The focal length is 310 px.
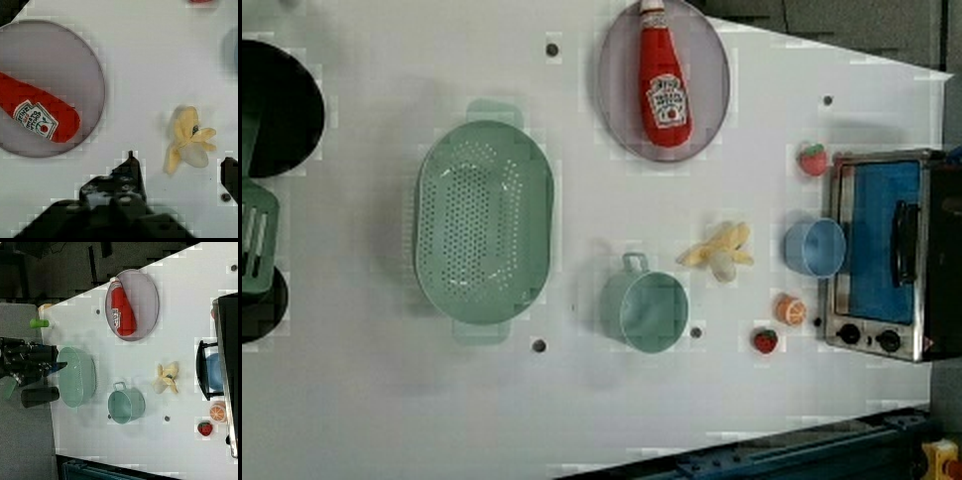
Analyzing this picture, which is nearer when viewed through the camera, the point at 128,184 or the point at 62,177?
the point at 128,184

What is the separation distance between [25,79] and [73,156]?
156 mm

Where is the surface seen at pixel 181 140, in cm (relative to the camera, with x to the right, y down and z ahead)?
(11.0, 3.8, 54.1)

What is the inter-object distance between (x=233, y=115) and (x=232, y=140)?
4.5cm

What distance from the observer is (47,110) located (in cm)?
47.0

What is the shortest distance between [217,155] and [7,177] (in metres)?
0.376

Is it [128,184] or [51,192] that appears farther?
[51,192]

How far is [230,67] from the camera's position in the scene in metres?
0.551

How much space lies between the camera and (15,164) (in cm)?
54.5

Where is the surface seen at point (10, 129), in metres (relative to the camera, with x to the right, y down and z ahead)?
(-0.185, 0.018, 0.524)

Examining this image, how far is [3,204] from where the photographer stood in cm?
54.5

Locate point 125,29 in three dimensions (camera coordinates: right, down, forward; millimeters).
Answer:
(11, -159, 540)

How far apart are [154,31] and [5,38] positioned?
25.4 centimetres

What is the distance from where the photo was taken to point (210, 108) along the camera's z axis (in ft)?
1.803

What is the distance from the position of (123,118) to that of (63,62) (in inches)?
5.59

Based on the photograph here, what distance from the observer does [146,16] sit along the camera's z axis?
543 millimetres

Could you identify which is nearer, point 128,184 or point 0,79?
point 128,184

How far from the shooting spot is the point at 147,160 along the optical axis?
54.3 cm

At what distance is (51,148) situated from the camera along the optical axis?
0.525 meters

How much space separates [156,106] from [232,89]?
0.467 feet

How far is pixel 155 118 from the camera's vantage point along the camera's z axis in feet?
1.782
